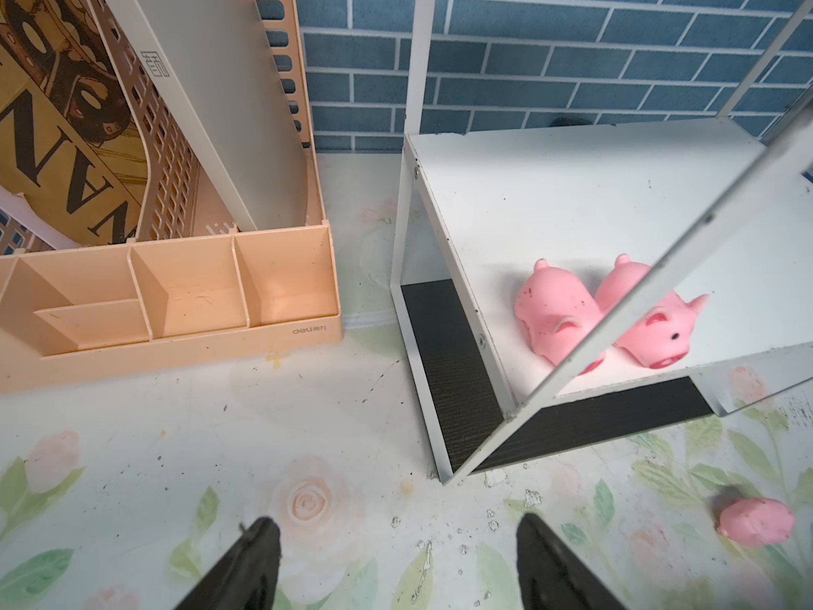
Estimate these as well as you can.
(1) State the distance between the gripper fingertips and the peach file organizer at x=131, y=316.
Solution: Something like 30.5 centimetres.
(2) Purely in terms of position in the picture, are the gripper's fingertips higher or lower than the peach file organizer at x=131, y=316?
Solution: In the picture, the gripper's fingertips appear lower than the peach file organizer at x=131, y=316.
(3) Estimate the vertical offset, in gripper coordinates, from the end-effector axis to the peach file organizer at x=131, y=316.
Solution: It's 3.6 centimetres down in the gripper's frame.
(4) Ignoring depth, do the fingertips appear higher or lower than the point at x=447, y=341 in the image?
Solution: In the image, the fingertips appear lower than the point at x=447, y=341.
